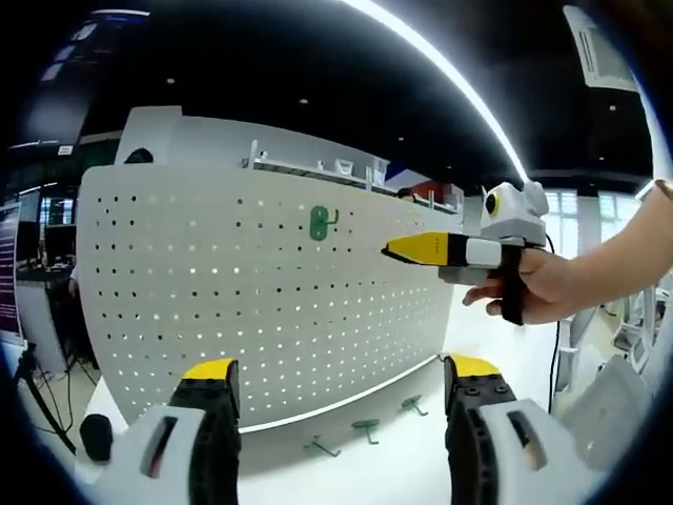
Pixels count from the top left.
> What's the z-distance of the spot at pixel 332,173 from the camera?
Depth: 254 cm.
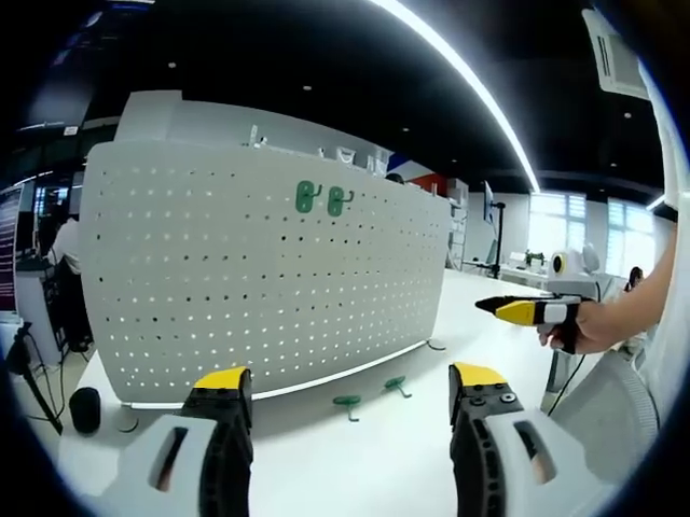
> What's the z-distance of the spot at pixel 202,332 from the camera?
Depth: 24 cm.
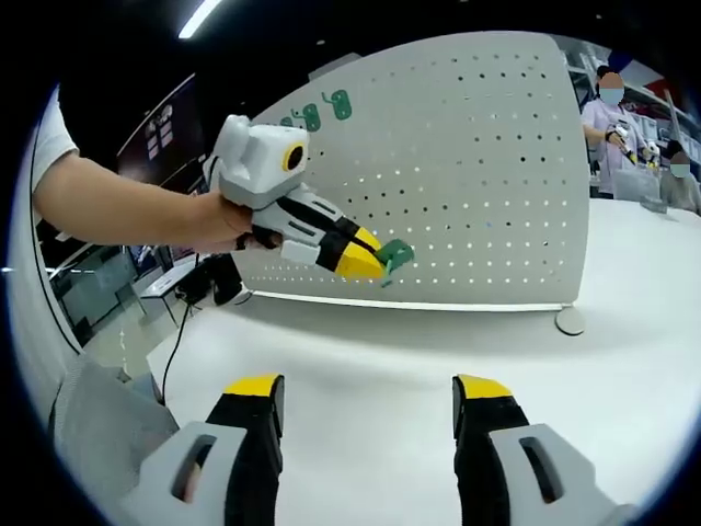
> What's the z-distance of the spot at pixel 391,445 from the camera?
Depth: 17 cm.
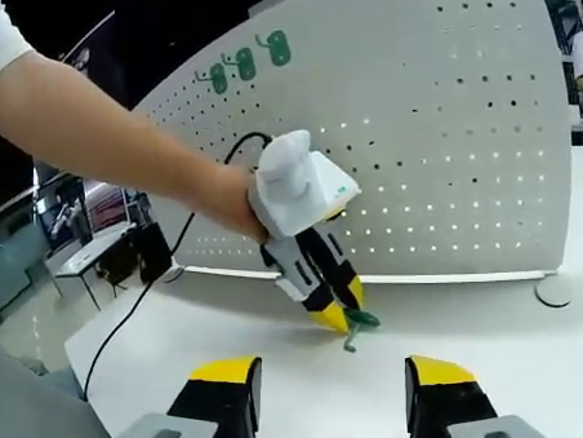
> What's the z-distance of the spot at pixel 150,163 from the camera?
Depth: 21 cm.
